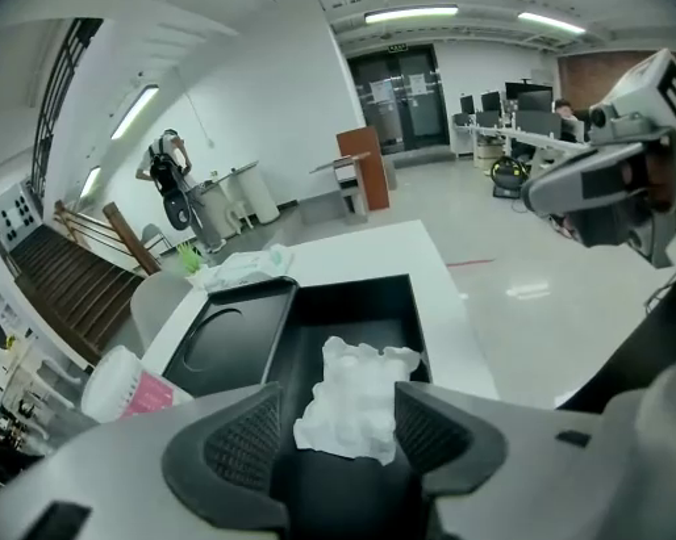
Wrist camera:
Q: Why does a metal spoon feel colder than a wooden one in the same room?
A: Metal conducts heat away from your hand faster than wood does.
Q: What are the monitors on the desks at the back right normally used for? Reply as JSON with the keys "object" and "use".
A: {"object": "monitor", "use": "showing a computer's display"}
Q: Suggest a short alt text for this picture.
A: Robot gripper over crumpled white sheet in black box
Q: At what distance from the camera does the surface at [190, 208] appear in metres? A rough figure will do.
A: 2.0m
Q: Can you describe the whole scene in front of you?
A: My gripper is over a white table, where a crumpled white sheet lies in an open black box. Beyond the table is a bright indoor room with white walls, a glossy floor, and desks with monitors. A person stands at the left near a counter, and another sits by the desks at the right.
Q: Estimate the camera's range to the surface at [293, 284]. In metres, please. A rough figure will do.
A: 0.2m
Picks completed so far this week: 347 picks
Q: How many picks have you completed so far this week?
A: I have completed 347 picks so far this week.
